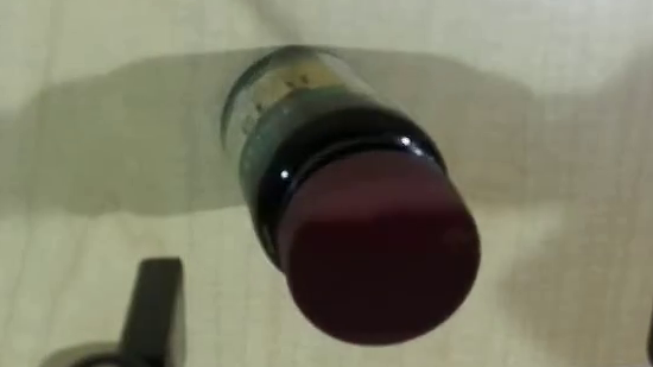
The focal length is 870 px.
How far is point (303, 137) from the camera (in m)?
0.191
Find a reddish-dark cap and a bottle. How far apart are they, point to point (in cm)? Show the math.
Reddish-dark cap: pixel (379, 248), depth ≈ 17.6 cm
Bottle: pixel (357, 207), depth ≈ 17.4 cm
Gap in the image plane ≈ 1.0 cm
Depth gap = 17.6 - 17.4 = 0.2 cm
Distance = sqrt(gap in the image plane^2 + depth gap^2) = sqrt(1.0^2 + 0.2^2) = 1.0 cm
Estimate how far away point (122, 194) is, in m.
0.263
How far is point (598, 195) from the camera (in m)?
0.289
